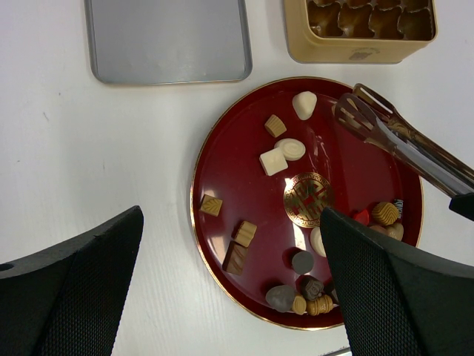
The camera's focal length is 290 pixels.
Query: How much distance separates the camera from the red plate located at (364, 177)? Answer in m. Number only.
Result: 0.386
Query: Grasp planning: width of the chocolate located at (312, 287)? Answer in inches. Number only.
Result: 1.0
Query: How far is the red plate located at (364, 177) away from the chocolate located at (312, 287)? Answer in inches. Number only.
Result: 6.3
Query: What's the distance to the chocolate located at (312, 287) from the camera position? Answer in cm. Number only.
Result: 34.3
